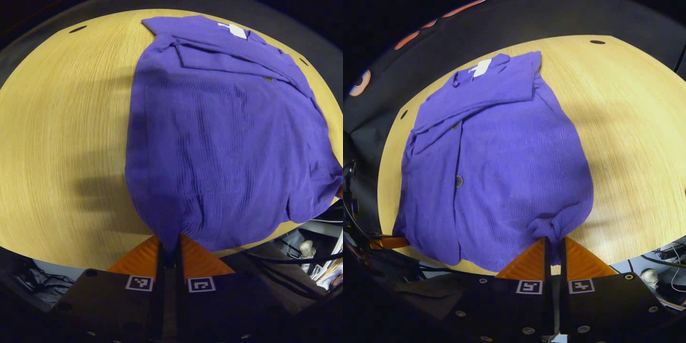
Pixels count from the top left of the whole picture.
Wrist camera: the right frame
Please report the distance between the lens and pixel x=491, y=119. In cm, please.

~25.5 cm

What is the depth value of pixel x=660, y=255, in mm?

~560 mm

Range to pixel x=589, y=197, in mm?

~170 mm

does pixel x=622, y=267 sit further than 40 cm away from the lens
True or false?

true

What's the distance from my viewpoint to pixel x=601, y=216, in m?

~0.162 m

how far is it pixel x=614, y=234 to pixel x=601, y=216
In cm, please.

~3.6 cm

